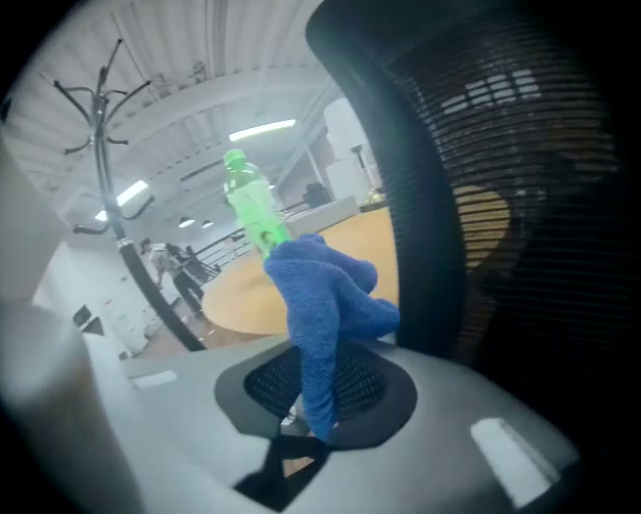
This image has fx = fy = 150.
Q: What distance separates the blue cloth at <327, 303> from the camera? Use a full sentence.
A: From the lens, the blue cloth at <327, 303> is about 0.085 m away.
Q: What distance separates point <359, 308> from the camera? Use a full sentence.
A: From the lens, point <359, 308> is about 0.092 m away.
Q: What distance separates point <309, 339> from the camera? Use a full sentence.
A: From the lens, point <309, 339> is about 0.082 m away.
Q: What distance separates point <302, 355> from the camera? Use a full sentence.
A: From the lens, point <302, 355> is about 0.083 m away.
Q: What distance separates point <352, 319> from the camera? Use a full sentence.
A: From the lens, point <352, 319> is about 0.092 m away.
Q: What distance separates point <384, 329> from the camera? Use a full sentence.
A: From the lens, point <384, 329> is about 0.091 m away.
